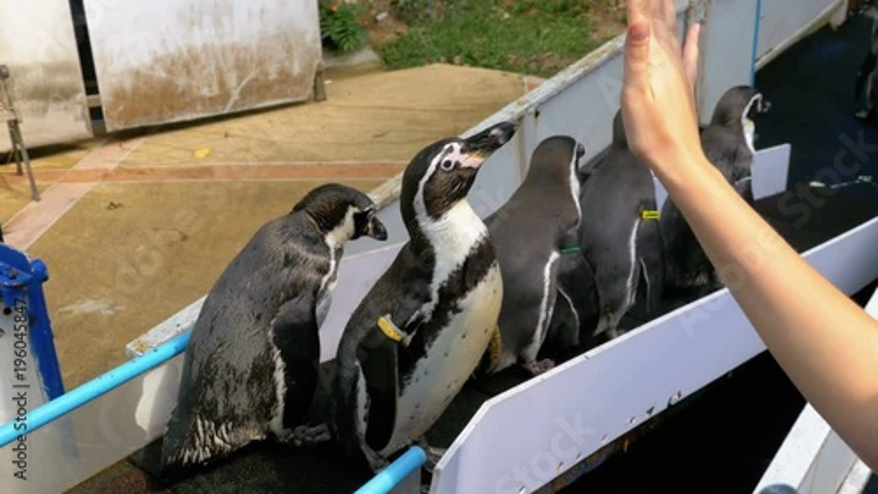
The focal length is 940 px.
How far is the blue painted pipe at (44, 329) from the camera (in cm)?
209.4
